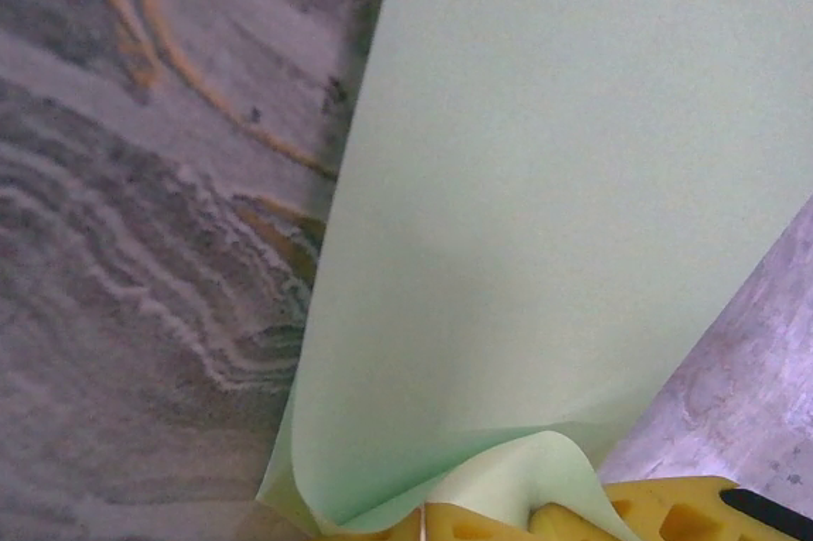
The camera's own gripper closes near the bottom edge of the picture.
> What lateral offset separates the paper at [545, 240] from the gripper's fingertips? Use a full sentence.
Measured left/right from the fingertips, the paper at [545, 240] sits 1.7 cm to the right.
